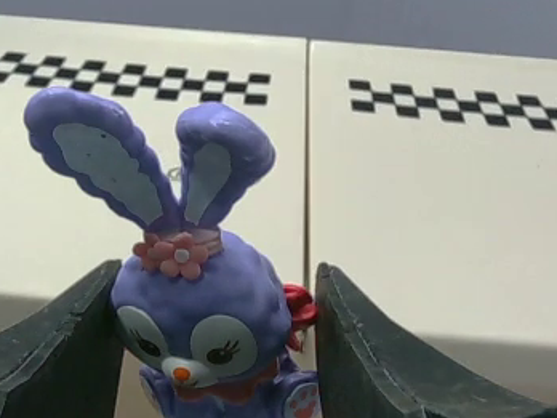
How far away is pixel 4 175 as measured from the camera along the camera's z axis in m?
0.272

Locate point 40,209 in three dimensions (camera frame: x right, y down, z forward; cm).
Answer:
(-9.8, 0.0, 25.4)

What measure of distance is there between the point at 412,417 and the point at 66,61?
0.348 metres

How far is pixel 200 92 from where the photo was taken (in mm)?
348

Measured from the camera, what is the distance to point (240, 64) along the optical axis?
0.374 meters

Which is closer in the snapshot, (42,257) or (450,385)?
(450,385)

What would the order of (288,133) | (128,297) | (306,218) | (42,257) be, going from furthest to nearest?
(288,133) → (306,218) → (42,257) → (128,297)

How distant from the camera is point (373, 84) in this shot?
1.207 ft

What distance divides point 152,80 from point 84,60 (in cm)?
4.8

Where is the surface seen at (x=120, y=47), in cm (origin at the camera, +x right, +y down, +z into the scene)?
(-9.8, -10.0, 38.3)

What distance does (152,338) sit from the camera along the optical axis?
0.383ft

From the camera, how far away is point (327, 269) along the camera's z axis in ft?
0.462

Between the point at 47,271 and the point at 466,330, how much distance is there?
0.490ft

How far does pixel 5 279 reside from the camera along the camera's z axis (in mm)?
219

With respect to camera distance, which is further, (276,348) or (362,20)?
(362,20)

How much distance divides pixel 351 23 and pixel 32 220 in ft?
1.970

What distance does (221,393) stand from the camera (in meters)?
0.129

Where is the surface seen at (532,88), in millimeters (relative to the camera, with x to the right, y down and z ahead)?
(150, -71, 379)

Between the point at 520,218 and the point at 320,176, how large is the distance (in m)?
0.088

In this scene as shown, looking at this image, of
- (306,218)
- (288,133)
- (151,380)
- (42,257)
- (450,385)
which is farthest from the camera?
(288,133)

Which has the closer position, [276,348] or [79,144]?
[79,144]

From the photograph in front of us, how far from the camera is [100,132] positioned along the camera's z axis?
9.6cm

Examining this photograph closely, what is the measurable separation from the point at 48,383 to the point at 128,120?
0.133 ft
